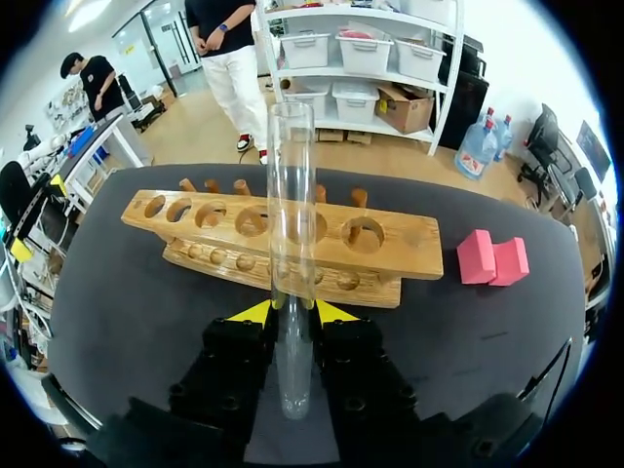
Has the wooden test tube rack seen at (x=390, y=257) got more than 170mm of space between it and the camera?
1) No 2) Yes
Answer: 1)
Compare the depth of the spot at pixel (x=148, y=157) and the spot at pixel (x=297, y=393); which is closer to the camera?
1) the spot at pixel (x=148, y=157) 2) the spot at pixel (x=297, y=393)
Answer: 2)
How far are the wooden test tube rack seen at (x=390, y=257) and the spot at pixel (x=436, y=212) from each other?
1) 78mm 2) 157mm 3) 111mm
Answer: 2)
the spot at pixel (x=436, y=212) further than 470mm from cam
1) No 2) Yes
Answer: 1)
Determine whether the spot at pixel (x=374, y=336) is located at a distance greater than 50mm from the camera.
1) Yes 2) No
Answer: 1)
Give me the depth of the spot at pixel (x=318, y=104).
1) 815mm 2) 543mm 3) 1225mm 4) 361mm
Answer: 3)
